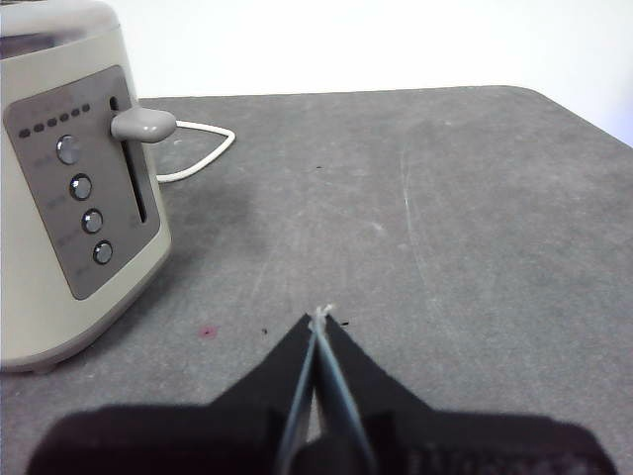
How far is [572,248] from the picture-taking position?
1.158 ft

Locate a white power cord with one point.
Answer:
(204, 164)

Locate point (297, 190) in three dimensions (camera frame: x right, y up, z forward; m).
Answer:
(-0.027, 0.046, 0.444)

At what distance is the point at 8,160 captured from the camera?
0.19 m

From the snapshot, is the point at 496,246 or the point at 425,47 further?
the point at 425,47

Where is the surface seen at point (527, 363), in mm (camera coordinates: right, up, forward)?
(118, -74, 259)

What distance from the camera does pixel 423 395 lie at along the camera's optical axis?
0.24 m

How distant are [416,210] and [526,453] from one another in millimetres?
363

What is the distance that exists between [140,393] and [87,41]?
18.6 cm

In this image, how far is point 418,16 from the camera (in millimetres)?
672

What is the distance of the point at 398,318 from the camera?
0.29 meters

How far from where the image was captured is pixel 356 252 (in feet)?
1.16

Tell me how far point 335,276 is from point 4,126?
0.705 ft

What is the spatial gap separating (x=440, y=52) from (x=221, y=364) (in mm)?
621

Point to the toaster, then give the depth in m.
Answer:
[69,198], 0.225 m

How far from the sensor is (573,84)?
0.73m

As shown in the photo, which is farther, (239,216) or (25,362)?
(239,216)

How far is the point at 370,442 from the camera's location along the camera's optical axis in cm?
6.9
